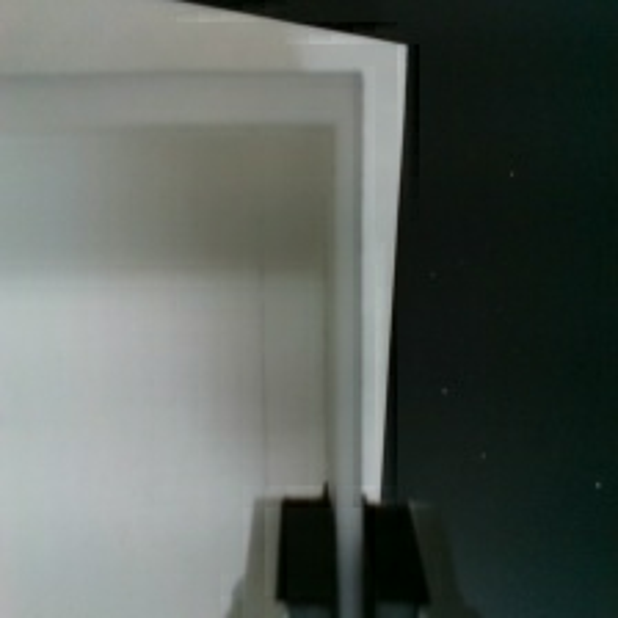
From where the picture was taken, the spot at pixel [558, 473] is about 20.2 centimetres away.
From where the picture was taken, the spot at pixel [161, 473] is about 14.3 centimetres away.
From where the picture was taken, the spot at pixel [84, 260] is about 13.6 centimetres away.
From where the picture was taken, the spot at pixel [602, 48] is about 18.7 centimetres away.
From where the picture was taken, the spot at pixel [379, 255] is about 15.3 centimetres away.
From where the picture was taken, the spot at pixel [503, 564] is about 20.4 centimetres away.
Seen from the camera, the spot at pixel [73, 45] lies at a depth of 15.1 centimetres.
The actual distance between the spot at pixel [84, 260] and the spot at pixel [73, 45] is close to 4.6 centimetres.
